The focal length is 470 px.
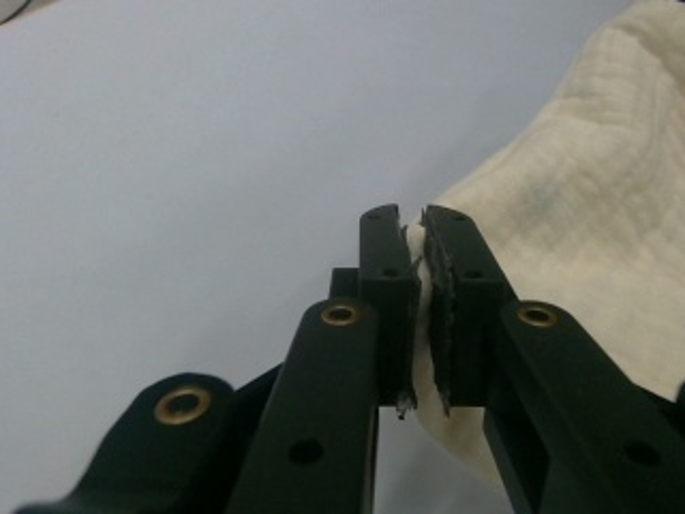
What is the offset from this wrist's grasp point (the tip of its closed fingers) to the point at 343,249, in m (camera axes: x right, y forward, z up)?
(-0.019, 0.062, 0.005)

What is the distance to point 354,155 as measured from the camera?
0.644 feet

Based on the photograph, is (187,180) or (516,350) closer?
(516,350)

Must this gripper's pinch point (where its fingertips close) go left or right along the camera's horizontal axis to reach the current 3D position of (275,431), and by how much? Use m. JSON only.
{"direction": "left", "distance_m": 0.027}

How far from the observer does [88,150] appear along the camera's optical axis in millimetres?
206

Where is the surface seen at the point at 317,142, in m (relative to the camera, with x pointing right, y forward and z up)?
(-0.010, 0.201, 0.049)

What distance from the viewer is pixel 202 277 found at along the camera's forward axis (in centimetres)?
17.0

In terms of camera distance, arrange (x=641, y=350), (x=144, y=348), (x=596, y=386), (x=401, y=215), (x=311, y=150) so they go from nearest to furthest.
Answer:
(x=596, y=386), (x=641, y=350), (x=144, y=348), (x=401, y=215), (x=311, y=150)

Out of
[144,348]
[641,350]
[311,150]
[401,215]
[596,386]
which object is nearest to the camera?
[596,386]

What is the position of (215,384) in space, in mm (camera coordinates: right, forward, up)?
(-17, 66, -18)

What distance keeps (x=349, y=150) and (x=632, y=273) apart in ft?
0.388

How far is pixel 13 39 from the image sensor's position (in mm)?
250

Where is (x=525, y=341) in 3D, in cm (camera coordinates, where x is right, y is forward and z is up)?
(2.8, 6.8, -1.3)

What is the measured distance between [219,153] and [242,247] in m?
0.050

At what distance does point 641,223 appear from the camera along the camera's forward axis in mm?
160

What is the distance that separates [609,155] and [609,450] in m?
0.145

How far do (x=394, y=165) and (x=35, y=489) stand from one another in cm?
15.9

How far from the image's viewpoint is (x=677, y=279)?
15.0 centimetres

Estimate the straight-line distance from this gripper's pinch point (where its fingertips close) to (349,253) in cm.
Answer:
6.3

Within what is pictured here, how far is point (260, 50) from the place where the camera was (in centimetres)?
23.7

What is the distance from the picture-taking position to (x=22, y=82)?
0.232 metres

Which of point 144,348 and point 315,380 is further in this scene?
point 144,348

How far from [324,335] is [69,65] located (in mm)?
235

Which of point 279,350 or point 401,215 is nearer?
point 279,350

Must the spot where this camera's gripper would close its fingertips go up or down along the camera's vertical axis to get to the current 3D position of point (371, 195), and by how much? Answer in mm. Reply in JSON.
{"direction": "up", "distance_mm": 26}

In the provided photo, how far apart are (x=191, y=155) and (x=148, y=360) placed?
0.089m

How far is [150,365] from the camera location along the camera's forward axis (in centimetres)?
15.4
